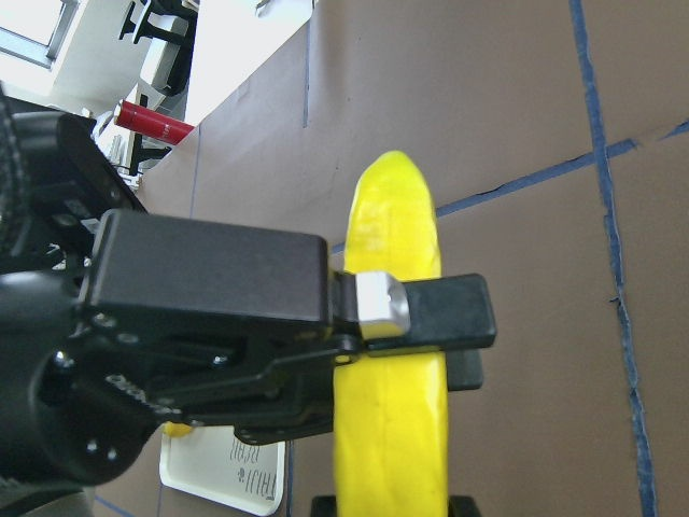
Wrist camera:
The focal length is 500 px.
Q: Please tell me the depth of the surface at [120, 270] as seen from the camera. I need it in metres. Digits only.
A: 0.117
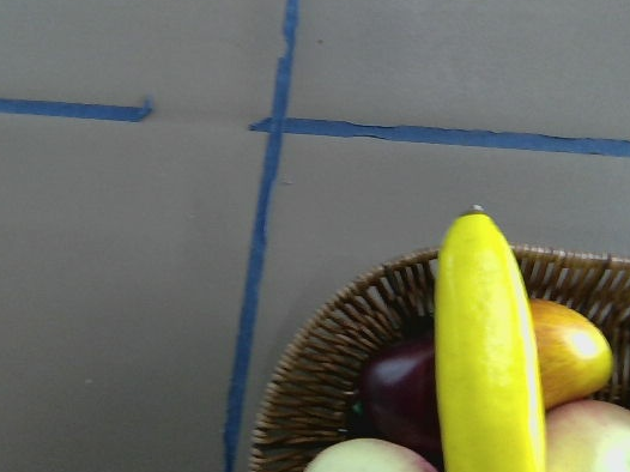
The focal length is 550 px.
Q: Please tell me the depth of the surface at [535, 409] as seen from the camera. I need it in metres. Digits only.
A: 0.220
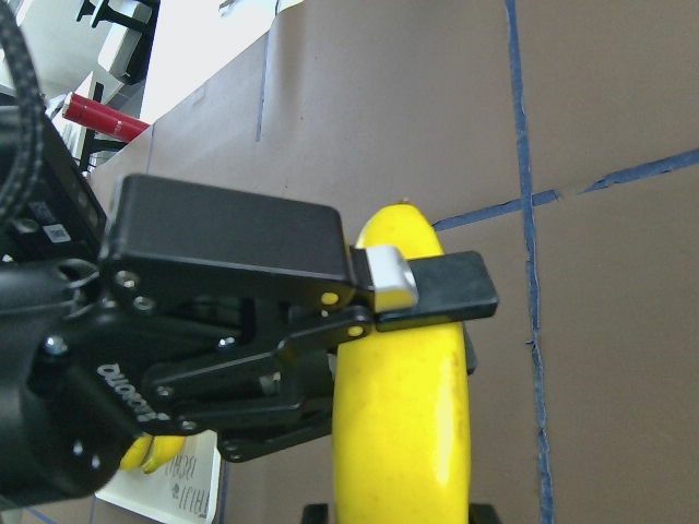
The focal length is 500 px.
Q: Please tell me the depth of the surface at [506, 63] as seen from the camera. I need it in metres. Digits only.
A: 0.449
